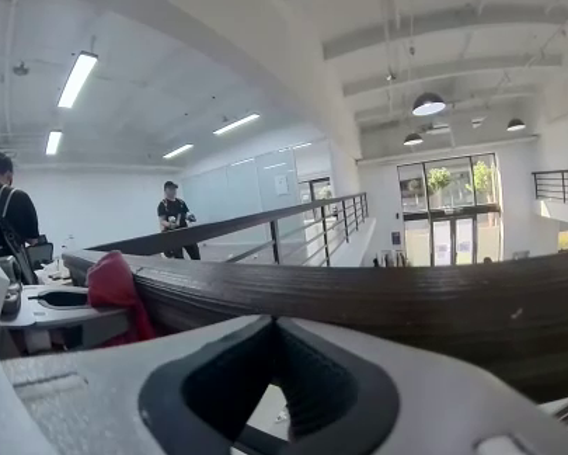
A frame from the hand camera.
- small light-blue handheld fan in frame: no
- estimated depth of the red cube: red cube not found
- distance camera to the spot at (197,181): 621 centimetres
